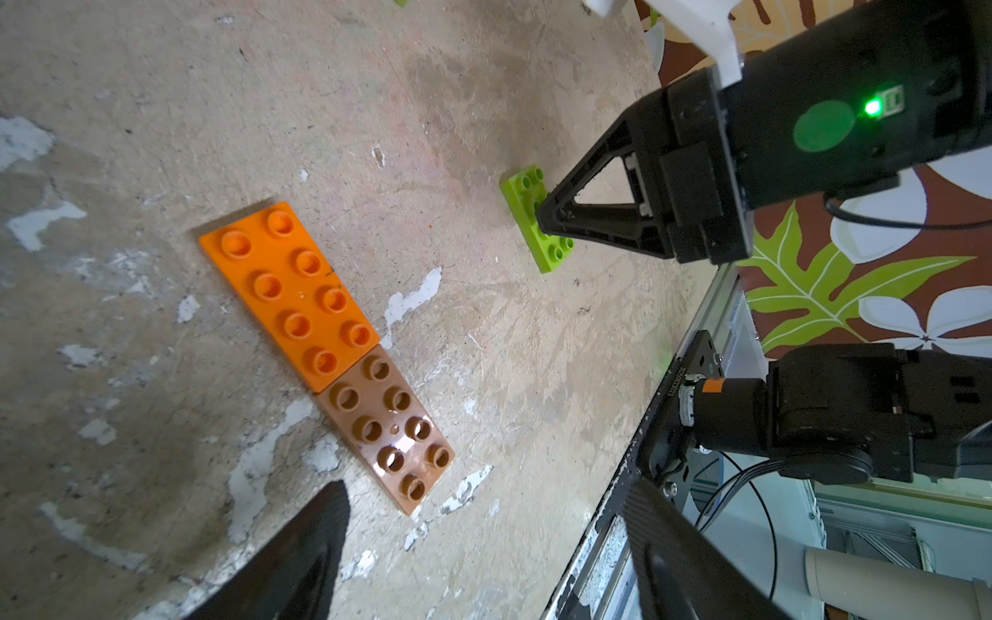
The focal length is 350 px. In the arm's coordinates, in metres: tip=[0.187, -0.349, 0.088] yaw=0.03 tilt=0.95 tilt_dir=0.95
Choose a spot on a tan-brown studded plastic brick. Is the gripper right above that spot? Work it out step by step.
Tan-brown studded plastic brick: at (391, 434)
Going straight down, the gripper lands at: (392, 466)
Gap right in the picture ≈ 0.000 m
Gap up in the picture ≈ 0.011 m
Picture right, in the arm's axes = (cos(yaw), sin(yaw)) = (cos(0.03), sin(0.03)) = (1.000, 0.030)
Picture up, in the arm's axes = (-sin(yaw), cos(yaw)) = (-0.030, 1.000)
Move = gap right × picture right + gap up × picture up = 0.000 × (1.000, 0.030) + 0.011 × (-0.030, 1.000) = (0.000, 0.011) m
Target = tip + move = (0.187, -0.349) + (0.000, 0.011) = (0.187, -0.338) m
Distance to move = √(0.000² + 0.011²) = 0.011 m
Lined up (within 0.02 m)? 0.011 < 0.02, so yes
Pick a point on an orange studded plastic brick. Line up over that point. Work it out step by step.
Orange studded plastic brick: at (292, 293)
Going straight down, the gripper lands at: (392, 466)
Gap right in the picture ≈ -0.043 m
Gap up in the picture ≈ 0.061 m
Picture right, in the arm's axes = (cos(yaw), sin(yaw)) = (cos(0.03), sin(0.03)) = (1.000, 0.030)
Picture up, in the arm's axes = (-sin(yaw), cos(yaw)) = (-0.030, 1.000)
Move = gap right × picture right + gap up × picture up = -0.043 × (1.000, 0.030) + 0.061 × (-0.030, 1.000) = (-0.045, 0.060) m
Target = tip + move = (0.187, -0.349) + (-0.045, 0.060) = (0.142, -0.289) m
Distance to move = √((-0.045)² + 0.060²) = 0.075 m
Lined up already (within 0.02 m)? 0.075 ≥ 0.02, so no
